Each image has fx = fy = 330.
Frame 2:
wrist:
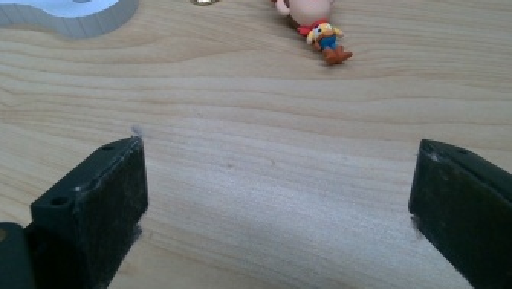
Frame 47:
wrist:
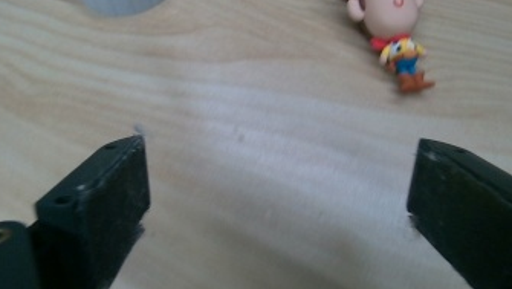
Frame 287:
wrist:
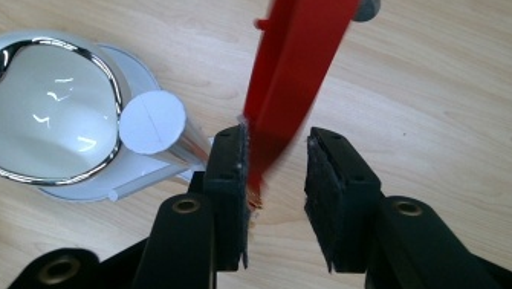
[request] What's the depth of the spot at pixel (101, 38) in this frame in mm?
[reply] 365
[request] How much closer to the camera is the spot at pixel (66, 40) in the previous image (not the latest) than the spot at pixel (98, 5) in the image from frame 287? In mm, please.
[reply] 198
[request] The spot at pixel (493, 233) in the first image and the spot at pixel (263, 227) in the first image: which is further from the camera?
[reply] spot at pixel (263, 227) in the first image
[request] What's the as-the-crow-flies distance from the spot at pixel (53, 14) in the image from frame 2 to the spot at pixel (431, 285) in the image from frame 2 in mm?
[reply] 244
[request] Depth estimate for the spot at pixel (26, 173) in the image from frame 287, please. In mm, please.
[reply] 267
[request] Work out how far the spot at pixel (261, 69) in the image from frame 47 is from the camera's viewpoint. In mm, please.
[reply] 161
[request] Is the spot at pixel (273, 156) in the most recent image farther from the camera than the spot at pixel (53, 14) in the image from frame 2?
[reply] No
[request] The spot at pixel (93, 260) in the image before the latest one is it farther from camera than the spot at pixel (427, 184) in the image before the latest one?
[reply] No
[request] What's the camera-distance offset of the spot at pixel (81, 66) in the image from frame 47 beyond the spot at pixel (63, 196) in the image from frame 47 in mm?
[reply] 99
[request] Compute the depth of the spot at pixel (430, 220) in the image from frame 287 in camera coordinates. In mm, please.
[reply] 68
